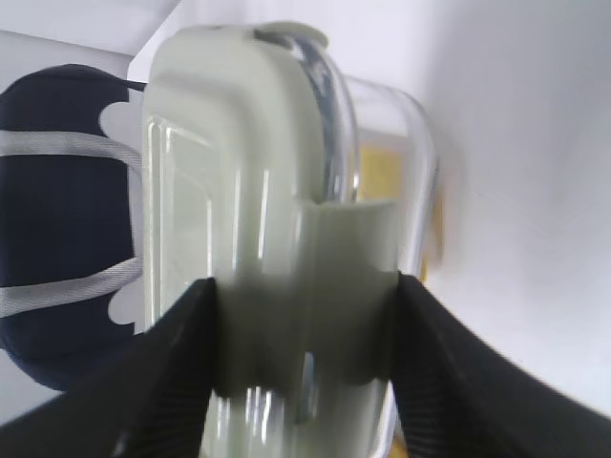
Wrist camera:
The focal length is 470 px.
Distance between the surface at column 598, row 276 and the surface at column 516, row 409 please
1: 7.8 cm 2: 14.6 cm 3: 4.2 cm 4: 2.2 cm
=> 2
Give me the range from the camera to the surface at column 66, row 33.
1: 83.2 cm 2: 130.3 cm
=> 1
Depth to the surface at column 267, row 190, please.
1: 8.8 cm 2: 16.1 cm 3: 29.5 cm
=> 1
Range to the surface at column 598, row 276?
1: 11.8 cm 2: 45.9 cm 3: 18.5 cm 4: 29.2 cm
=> 3
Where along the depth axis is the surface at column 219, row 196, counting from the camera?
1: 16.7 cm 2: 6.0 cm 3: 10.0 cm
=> 3
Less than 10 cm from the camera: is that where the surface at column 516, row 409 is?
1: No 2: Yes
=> 2
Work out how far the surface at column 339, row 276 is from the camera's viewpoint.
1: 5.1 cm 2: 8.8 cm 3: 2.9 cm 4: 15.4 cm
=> 2
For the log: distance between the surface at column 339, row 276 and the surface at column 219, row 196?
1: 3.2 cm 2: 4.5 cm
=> 1
